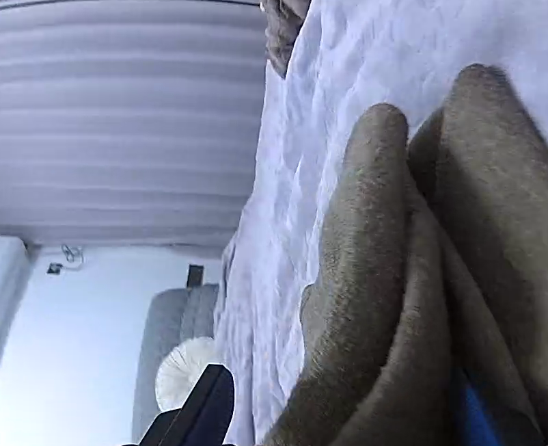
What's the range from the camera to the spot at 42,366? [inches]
72.0 in.
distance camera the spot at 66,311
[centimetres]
211.3 cm.
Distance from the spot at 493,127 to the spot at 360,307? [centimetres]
7.4 cm.
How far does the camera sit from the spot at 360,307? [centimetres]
11.0 cm.
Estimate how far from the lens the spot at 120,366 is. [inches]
73.8 in.
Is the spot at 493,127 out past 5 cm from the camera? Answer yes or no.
Yes.
